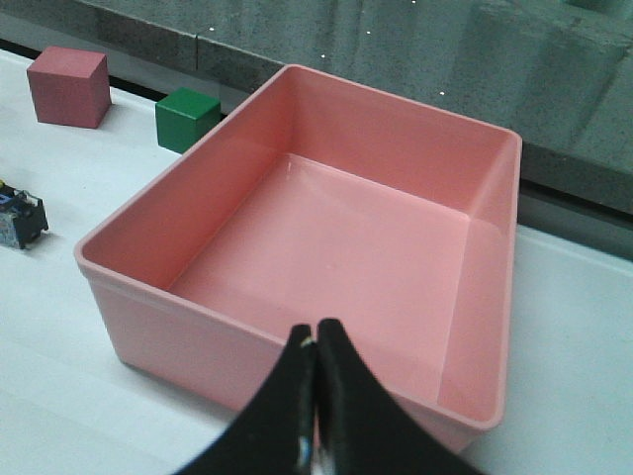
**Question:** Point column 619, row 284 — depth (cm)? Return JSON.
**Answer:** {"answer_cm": 47.9}

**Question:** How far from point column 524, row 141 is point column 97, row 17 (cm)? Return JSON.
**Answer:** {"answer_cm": 47.3}

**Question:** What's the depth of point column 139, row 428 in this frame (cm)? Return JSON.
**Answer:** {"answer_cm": 29.7}

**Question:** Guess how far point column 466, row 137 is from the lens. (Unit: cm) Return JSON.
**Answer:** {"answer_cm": 46.8}

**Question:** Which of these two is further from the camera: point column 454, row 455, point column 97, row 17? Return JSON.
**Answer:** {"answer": "point column 97, row 17"}

